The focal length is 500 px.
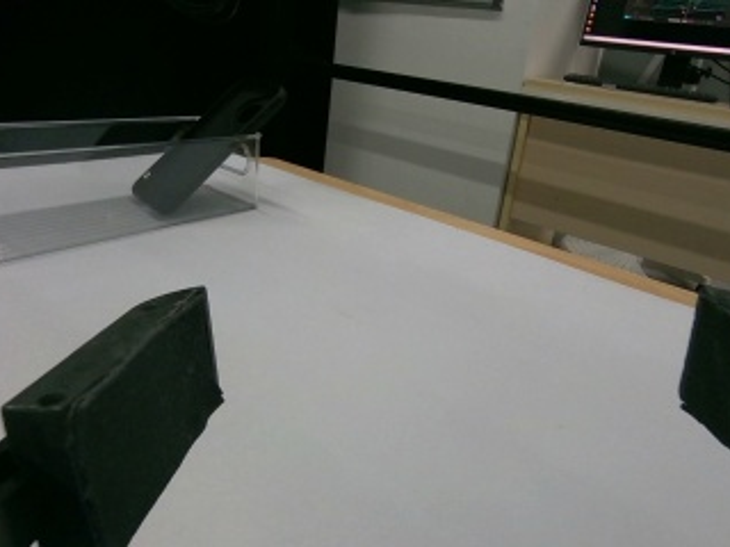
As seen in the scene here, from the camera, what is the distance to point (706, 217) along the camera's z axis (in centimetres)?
122.8

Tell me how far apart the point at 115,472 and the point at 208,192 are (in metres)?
0.428

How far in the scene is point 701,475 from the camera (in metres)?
0.220

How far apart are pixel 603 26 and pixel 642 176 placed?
2.081ft

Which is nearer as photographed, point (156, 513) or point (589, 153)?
point (156, 513)

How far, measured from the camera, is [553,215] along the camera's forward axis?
1492mm

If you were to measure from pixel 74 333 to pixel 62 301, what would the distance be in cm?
4.0

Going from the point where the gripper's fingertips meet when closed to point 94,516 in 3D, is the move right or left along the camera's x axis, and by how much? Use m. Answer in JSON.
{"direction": "left", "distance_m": 0.050}

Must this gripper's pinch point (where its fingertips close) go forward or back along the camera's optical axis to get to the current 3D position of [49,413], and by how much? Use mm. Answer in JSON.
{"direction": "back", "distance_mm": 53}

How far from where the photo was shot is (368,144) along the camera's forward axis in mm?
1822

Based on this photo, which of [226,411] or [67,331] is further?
[67,331]

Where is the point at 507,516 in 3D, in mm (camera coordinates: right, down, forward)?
(57, 98, 194)

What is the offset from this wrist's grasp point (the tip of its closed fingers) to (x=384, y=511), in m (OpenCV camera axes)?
(-0.010, 0.087, 0.082)

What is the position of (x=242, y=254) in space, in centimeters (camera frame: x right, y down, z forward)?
(-9.6, -1.6, 40.6)

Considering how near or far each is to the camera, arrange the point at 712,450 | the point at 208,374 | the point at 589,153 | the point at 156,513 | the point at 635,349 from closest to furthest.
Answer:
the point at 208,374 → the point at 156,513 → the point at 712,450 → the point at 635,349 → the point at 589,153

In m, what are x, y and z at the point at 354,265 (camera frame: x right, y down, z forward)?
(-0.007, -0.007, 0.406)

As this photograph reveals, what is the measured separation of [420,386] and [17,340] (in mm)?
217

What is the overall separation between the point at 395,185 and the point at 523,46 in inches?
24.89

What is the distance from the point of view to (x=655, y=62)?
5.957ft

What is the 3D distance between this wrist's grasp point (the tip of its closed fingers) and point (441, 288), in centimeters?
27.3

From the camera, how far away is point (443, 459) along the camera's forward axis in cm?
22.1

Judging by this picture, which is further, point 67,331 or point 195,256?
point 195,256

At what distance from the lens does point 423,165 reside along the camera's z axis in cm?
169.4

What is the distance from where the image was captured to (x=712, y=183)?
1.195 metres

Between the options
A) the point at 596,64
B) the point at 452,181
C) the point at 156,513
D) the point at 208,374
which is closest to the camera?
the point at 208,374

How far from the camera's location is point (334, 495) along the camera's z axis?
0.199 m

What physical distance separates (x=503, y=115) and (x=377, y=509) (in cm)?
145.1
